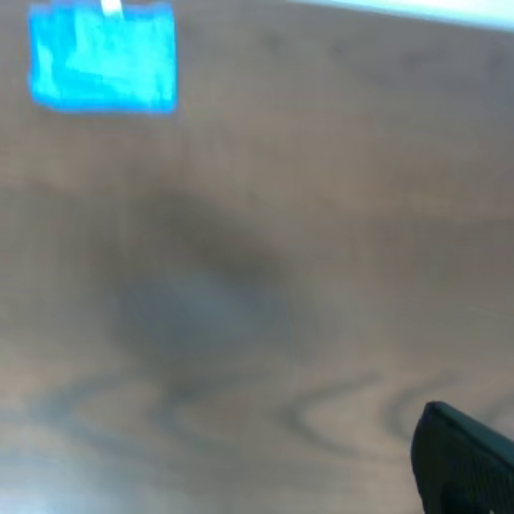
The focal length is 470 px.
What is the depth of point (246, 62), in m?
0.583
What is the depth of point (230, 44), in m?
0.592
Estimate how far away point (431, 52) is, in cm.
64.8
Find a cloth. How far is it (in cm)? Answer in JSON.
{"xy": [103, 54], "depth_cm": 51.4}
